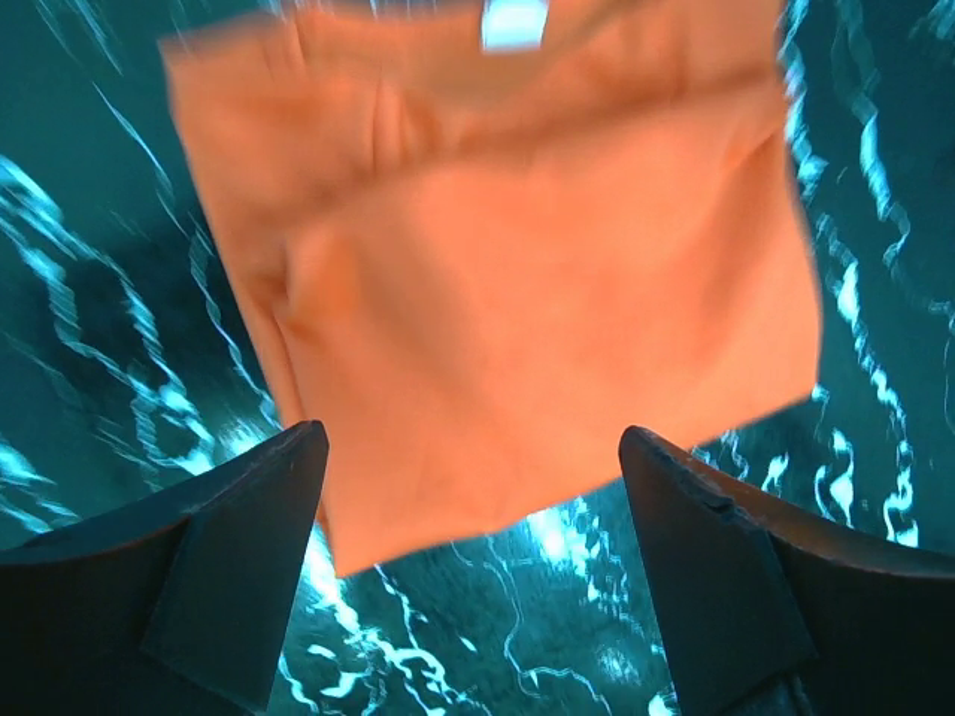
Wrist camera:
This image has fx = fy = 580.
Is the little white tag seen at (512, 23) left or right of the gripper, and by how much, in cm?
Right by 1.4cm
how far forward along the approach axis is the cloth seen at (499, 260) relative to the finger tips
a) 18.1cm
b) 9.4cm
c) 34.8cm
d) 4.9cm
b
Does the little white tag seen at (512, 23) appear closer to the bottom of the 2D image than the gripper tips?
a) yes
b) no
b
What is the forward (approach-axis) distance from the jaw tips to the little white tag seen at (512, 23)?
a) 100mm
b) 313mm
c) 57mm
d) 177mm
d
